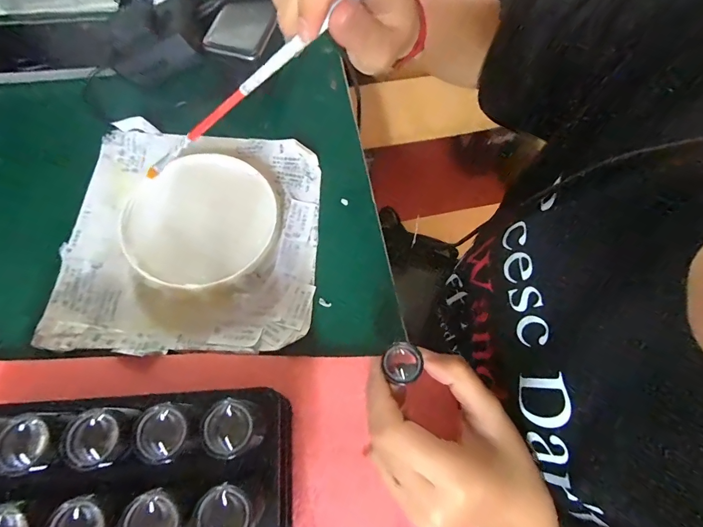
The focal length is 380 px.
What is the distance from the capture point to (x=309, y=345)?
27.5cm

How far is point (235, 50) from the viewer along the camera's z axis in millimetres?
333

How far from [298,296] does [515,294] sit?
168mm

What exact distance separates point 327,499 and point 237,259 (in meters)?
0.18

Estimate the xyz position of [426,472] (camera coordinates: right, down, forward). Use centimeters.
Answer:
(3.8, 10.6, 19.1)

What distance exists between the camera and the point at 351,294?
302 millimetres

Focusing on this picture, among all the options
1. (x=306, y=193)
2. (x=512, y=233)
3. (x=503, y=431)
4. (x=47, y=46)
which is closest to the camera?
(x=503, y=431)

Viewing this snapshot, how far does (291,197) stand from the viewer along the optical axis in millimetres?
328

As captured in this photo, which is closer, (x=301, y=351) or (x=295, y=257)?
(x=301, y=351)

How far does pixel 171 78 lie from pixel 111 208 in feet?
0.44

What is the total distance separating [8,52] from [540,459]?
23.05 inches

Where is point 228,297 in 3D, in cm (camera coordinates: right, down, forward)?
(-9.6, 2.7, 29.5)

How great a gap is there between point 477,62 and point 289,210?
23.0cm

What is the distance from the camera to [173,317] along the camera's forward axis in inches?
11.25

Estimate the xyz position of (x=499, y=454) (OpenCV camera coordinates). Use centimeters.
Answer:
(8.2, 10.5, 20.7)

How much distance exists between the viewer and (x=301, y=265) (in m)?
0.30

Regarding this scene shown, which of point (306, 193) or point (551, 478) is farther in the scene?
point (306, 193)

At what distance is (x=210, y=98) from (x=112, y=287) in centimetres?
18.6

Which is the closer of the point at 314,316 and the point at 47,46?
the point at 314,316

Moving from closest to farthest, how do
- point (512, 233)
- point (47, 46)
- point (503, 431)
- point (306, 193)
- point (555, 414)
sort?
point (503, 431) < point (555, 414) < point (512, 233) < point (306, 193) < point (47, 46)

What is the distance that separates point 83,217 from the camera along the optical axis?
312mm

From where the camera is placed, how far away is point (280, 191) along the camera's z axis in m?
0.33

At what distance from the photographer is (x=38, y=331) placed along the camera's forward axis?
275 mm
